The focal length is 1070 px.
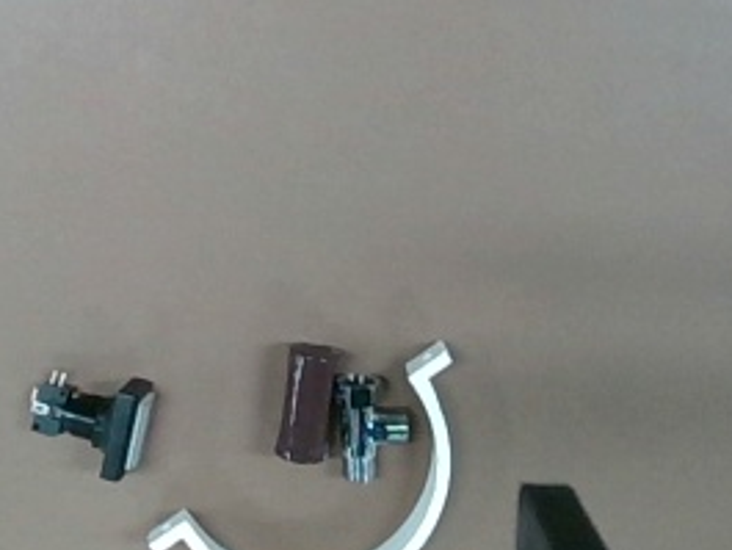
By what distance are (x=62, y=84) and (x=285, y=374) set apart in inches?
8.12

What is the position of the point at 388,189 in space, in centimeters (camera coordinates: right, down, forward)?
(1.2, -4.9, 60.5)

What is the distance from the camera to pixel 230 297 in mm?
607

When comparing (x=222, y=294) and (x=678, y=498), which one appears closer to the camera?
(x=222, y=294)

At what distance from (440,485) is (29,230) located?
27.1 cm

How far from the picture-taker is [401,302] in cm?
61.8

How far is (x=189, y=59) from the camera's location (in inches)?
22.81

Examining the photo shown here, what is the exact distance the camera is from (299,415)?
1.969 ft

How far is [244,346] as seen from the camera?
2.012ft

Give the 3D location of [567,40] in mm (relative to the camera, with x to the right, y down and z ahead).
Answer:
(112, -132, 600)

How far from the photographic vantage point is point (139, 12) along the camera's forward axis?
0.571m

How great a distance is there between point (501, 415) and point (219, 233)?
19.2 cm

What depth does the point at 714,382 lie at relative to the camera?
64.6 cm

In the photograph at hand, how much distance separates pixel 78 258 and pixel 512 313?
247 mm

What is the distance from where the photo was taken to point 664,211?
0.624 m

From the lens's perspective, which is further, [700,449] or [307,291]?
[700,449]

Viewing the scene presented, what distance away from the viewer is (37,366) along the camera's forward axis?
0.603 metres

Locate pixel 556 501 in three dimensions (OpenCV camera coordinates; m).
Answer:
(0.027, 0.032, 0.160)

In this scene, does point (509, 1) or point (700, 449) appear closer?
point (509, 1)

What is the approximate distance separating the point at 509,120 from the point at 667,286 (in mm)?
132

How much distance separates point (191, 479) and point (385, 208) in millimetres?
190
